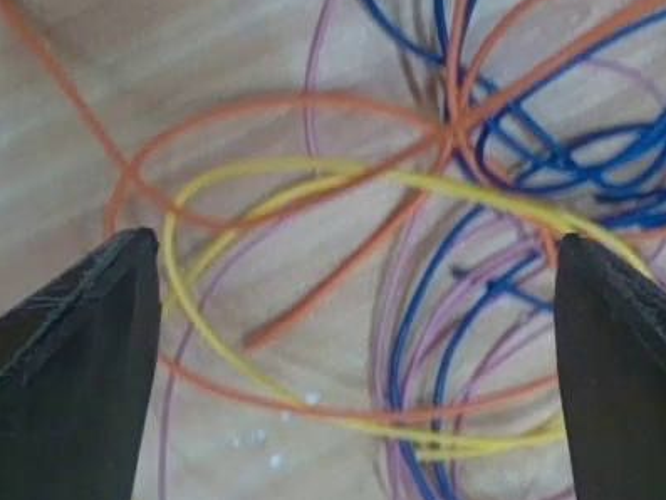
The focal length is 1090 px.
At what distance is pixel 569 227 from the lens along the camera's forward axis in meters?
0.232

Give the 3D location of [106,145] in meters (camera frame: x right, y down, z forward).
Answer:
(-0.043, -0.020, 0.206)

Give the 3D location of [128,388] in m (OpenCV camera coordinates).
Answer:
(-0.024, 0.016, 0.132)

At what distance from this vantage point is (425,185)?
0.220 m

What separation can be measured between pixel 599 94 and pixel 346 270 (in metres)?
0.065

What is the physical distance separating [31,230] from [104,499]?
98 mm

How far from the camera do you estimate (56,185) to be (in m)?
0.207

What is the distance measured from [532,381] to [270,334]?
62 mm

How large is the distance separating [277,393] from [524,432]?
6.0cm

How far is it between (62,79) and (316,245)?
61mm

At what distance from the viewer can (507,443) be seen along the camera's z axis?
24.8 cm

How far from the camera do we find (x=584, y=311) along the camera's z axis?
0.129 meters

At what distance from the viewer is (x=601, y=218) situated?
9.28 inches

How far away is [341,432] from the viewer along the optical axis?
0.243 metres

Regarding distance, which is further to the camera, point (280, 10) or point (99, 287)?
point (280, 10)

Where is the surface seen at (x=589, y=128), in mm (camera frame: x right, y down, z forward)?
(55, -26, 229)

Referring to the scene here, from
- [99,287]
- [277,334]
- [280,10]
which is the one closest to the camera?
[99,287]

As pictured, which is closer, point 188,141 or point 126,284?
point 126,284

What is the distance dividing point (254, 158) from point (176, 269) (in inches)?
1.07

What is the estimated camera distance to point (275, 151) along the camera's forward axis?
215 millimetres

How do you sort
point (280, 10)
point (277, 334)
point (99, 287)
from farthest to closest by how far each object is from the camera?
point (277, 334), point (280, 10), point (99, 287)

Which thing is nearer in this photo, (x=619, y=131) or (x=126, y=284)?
(x=126, y=284)

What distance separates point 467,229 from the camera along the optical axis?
23.0 centimetres
